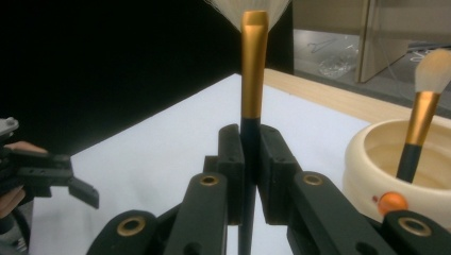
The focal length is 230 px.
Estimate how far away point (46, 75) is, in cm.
57.0
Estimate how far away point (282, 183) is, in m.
0.08
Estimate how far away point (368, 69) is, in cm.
154.8
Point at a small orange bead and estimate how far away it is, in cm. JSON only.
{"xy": [395, 203], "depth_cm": 15.8}
